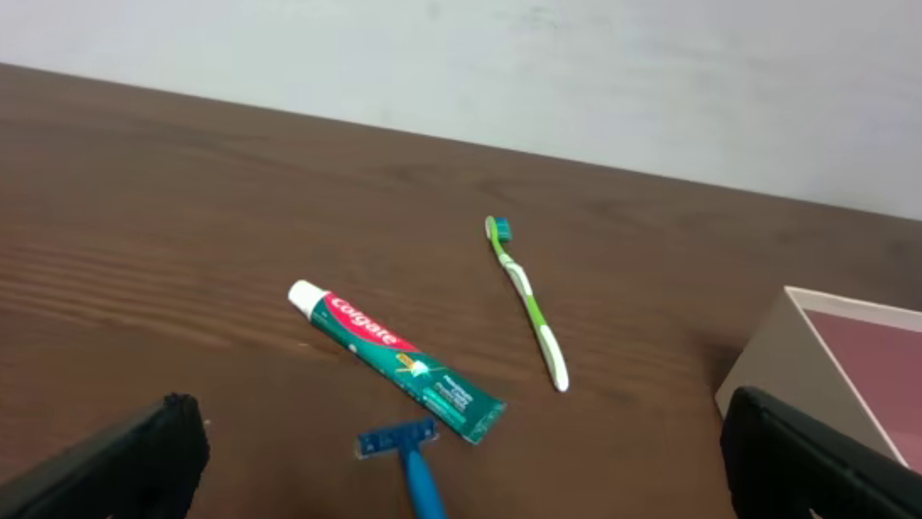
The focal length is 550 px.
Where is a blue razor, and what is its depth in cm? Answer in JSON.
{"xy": [400, 437], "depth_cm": 28.0}
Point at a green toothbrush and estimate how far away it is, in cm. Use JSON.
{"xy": [498, 226], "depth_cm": 45.3}
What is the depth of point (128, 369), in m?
0.290
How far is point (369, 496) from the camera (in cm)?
25.4
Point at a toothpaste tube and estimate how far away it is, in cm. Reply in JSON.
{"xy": [467, 408], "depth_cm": 29.2}
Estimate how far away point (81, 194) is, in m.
0.414
